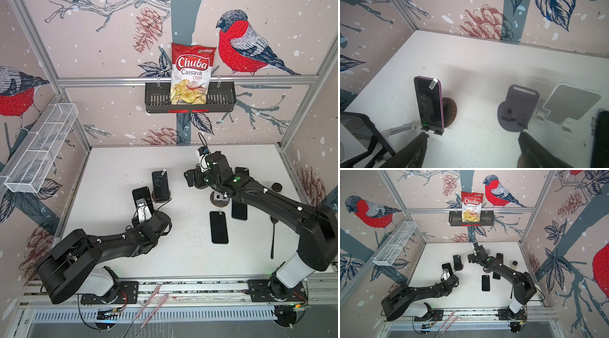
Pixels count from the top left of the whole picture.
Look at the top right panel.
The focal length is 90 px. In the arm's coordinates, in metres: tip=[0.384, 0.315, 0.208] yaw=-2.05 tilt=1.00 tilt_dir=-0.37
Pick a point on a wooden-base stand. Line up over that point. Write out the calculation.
Wooden-base stand: at (450, 112)
Spot straight below the gripper: (485, 140)
Offset right in the picture ≈ -0.106 m
Offset up in the picture ≈ 0.072 m
Picture right, in the arm's axes = (cos(yaw), sin(yaw)) = (cos(-2.05), sin(-2.05)) = (-0.461, -0.887)
Picture up, in the arm's axes = (-sin(yaw), cos(yaw)) = (0.887, -0.461)
Move = offset right × picture right + offset up × picture up = -0.106 × (-0.461, -0.887) + 0.072 × (0.887, -0.461) = (0.113, 0.061) m
New position = tip + move = (0.384, 0.315) + (0.113, 0.061) = (0.497, 0.376) m
Distance to move = √(0.113² + 0.061²) = 0.128 m
Lined up to begin with (within 0.02 m)? 0.128 ≥ 0.02, so no
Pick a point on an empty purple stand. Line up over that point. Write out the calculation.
Empty purple stand: at (518, 107)
Spot straight below the gripper: (485, 140)
Offset right in the picture ≈ 0.082 m
Offset up in the picture ≈ 0.059 m
Picture right, in the arm's axes = (cos(yaw), sin(yaw)) = (cos(-2.05), sin(-2.05)) = (-0.461, -0.887)
Picture up, in the arm's axes = (-sin(yaw), cos(yaw)) = (0.887, -0.461)
Move = offset right × picture right + offset up × picture up = 0.082 × (-0.461, -0.887) + 0.059 × (0.887, -0.461) = (0.015, -0.100) m
New position = tip + move = (0.384, 0.315) + (0.015, -0.100) = (0.399, 0.215) m
Distance to move = √(0.015² + (-0.100)²) = 0.101 m
Lined up to begin with (within 0.02 m)? 0.101 ≥ 0.02, so no
